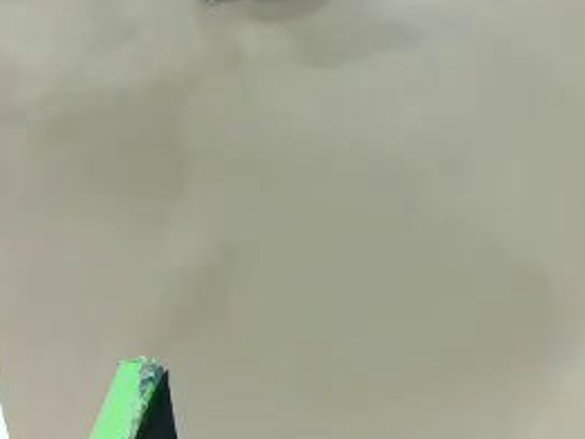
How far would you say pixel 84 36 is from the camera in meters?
0.544

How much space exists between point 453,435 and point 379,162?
174 millimetres

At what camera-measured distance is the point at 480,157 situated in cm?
48.7

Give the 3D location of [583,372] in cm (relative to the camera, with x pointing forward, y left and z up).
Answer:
(40.9, -15.5, -8.4)

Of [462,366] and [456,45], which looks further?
[456,45]

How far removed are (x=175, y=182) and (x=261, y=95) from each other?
0.279ft

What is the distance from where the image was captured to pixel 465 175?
1.575 feet

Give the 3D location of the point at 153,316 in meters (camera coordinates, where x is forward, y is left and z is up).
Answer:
(0.428, 0.075, -0.052)

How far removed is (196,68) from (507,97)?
0.682ft

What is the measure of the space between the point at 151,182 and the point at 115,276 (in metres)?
0.066

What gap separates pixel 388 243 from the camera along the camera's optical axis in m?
0.454

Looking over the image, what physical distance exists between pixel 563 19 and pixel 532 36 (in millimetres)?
36

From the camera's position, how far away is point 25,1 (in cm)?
56.5

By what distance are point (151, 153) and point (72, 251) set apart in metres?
0.081

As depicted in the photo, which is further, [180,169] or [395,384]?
[180,169]

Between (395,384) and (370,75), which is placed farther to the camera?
(370,75)

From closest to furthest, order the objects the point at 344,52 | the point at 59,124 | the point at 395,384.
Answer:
the point at 395,384
the point at 59,124
the point at 344,52

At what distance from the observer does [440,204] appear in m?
0.468

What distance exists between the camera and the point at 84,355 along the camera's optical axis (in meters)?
0.415

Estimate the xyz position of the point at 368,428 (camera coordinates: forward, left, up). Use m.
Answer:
(0.395, -0.037, -0.105)

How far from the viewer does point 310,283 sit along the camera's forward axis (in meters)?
0.439

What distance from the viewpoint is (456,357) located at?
0.415 meters

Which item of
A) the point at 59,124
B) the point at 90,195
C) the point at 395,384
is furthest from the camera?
the point at 59,124
